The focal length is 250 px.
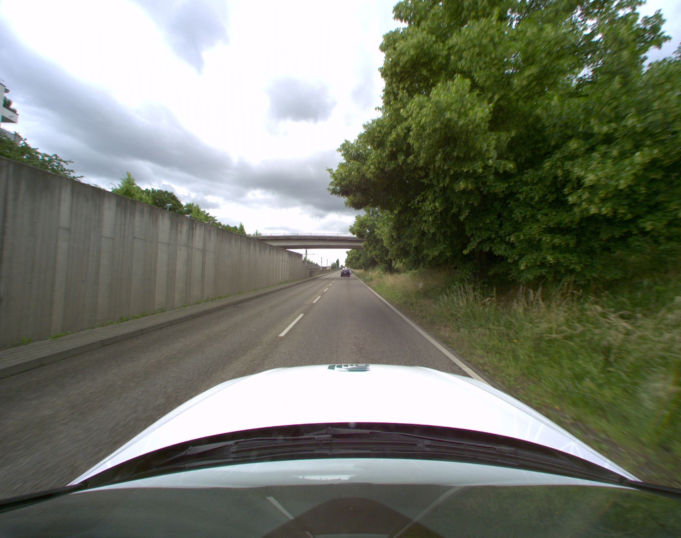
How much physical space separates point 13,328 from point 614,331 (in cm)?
976

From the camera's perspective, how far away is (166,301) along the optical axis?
336 inches

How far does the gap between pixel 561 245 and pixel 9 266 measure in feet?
33.3

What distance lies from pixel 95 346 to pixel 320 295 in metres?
10.8

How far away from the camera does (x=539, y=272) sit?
17.3 feet

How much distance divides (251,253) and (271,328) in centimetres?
1041

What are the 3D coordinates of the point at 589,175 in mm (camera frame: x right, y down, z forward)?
(3710, -1374, 3869)

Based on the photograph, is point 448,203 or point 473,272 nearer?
point 448,203

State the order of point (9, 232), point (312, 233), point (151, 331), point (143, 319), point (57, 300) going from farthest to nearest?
point (312, 233) > point (143, 319) > point (151, 331) > point (57, 300) > point (9, 232)

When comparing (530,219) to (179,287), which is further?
(179,287)

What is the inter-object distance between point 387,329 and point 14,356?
6.88m

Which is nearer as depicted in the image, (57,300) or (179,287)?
(57,300)

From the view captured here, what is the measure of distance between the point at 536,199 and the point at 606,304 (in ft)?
7.63

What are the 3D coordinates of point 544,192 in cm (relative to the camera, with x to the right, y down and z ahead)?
(415, -154, 530)

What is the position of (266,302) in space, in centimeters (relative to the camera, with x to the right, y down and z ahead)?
(-381, 165, 1228)

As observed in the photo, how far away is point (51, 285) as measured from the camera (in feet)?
17.0

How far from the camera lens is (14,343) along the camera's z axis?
15.1 feet

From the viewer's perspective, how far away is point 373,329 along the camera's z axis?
650 centimetres

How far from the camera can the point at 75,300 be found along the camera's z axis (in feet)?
18.5

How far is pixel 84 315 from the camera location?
584cm

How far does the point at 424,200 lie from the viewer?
663 centimetres

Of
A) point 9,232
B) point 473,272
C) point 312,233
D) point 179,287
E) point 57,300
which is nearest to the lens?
point 9,232

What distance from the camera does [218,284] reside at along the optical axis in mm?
12009
